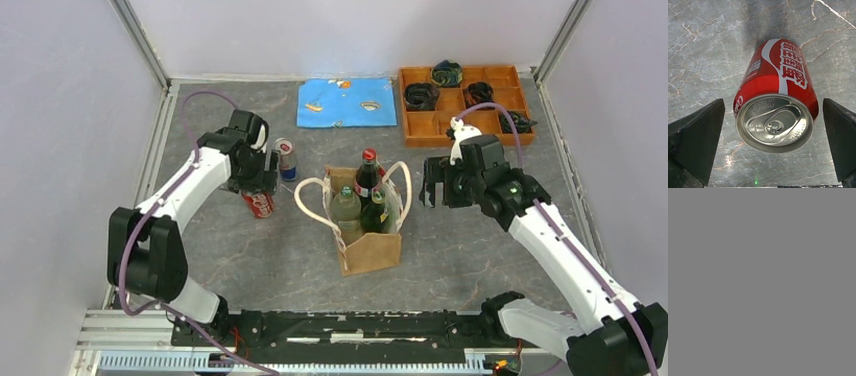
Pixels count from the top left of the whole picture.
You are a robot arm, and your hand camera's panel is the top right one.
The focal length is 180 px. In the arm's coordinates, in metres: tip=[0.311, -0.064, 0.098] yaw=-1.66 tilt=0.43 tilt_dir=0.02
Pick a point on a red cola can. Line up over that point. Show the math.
Red cola can: at (777, 83)
Going straight down, the gripper lands at: (772, 101)
Gap right in the picture ≈ 0.005 m
Gap up in the picture ≈ 0.029 m
Picture right, in the arm's axes = (cos(yaw), sin(yaw)) = (cos(-1.66), sin(-1.66)) = (-0.089, -0.996)
Picture up, in the arm's axes = (-sin(yaw), cos(yaw)) = (0.996, -0.089)
Move = gap right · picture right + gap up · picture up = 0.005 · (-0.089, -0.996) + 0.029 · (0.996, -0.089) = (0.028, -0.008) m
Goal = tip + move = (0.311, -0.064) + (0.028, -0.008) = (0.339, -0.072) m
Length of the move = √(0.028² + (-0.008)²) = 0.029 m
Already lined up (within 0.02 m)? 0.029 ≥ 0.02, so no
